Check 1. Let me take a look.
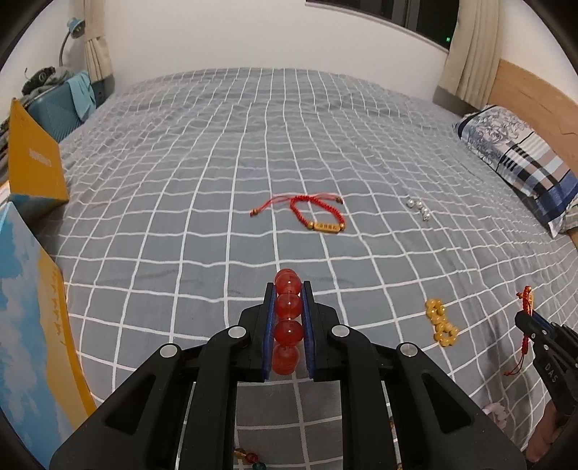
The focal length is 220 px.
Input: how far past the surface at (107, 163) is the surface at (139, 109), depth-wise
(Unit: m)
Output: Roughly 0.235 metres.
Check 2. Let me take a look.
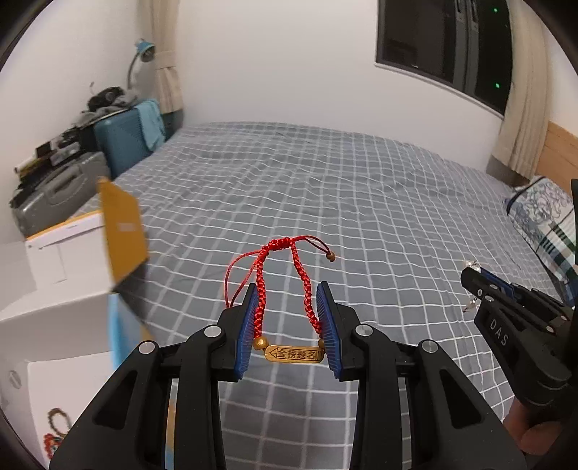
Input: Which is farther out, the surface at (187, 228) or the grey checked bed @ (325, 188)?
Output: The grey checked bed @ (325, 188).
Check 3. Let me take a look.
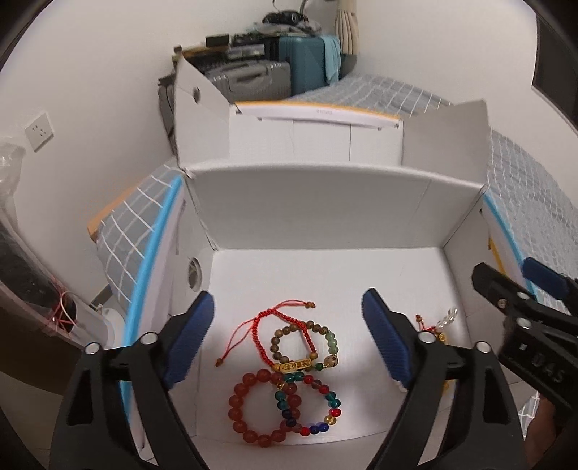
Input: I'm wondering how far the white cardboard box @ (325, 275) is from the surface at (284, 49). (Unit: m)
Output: Roughly 0.878 metres.
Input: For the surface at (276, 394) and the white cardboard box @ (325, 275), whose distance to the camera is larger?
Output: The white cardboard box @ (325, 275).
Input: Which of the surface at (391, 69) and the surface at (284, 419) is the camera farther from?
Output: The surface at (391, 69).
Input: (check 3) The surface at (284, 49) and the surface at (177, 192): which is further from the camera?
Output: The surface at (284, 49).
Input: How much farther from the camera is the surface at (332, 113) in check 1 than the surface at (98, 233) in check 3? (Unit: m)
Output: 0.274 metres.
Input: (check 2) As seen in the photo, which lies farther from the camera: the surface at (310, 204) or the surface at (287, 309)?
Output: The surface at (310, 204).
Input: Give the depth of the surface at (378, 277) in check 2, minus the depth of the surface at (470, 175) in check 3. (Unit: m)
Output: 0.175 metres.
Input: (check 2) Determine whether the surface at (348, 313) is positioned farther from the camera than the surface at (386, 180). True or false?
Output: False.
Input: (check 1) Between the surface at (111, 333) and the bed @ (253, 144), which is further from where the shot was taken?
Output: The bed @ (253, 144).
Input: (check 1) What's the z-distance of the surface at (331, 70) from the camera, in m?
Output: Roughly 0.813 metres.
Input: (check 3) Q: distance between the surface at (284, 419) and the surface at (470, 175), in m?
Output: Roughly 0.349 metres.
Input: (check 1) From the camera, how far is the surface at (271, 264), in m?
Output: Roughly 0.209 metres.
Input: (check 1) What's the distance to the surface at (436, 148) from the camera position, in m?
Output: Roughly 0.556 metres.
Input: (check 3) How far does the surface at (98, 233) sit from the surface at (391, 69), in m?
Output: Roughly 1.362 metres.
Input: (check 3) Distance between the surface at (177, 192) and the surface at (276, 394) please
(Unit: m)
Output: Roughly 0.196 metres.
